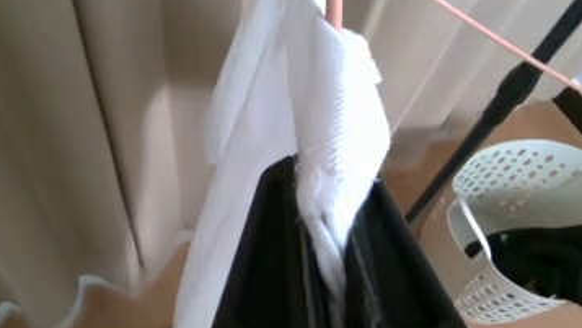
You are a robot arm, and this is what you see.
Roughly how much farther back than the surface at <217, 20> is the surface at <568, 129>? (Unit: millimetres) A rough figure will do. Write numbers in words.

One thousand seventy-six millimetres.

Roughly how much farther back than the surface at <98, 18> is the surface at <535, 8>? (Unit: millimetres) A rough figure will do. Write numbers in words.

Five hundred fifty-seven millimetres.

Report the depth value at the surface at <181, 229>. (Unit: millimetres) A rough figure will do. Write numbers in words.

One thousand one hundred fifty-five millimetres.

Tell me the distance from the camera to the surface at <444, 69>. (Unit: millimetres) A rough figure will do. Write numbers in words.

One thousand one hundred fifty-eight millimetres.

